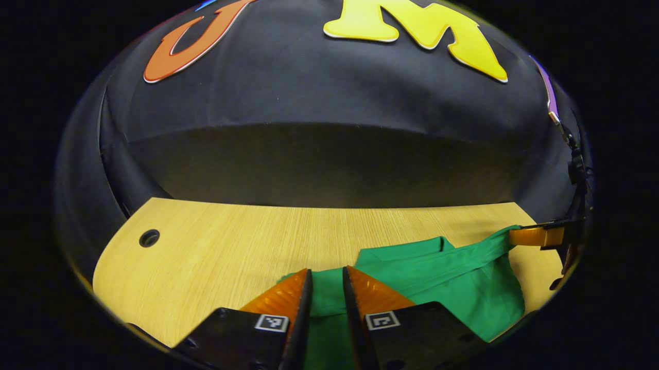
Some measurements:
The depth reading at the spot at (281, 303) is 2.8 in.
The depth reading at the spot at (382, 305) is 2.7 in.
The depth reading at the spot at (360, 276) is 4.3 in.
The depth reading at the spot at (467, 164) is 9.6 in.
